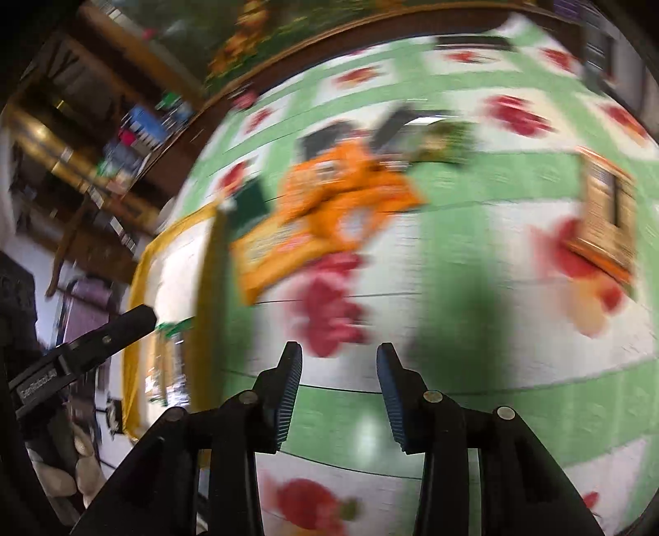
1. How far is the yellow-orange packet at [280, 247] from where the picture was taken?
21.4cm
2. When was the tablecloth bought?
Can't tell from the photo when the tablecloth was bought.
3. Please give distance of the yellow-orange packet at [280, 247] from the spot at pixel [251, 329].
7.9cm
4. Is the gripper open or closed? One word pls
Open
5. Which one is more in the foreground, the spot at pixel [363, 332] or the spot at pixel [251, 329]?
The spot at pixel [363, 332]
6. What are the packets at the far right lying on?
They're lying on a green and white tablecloth with a fruit print.
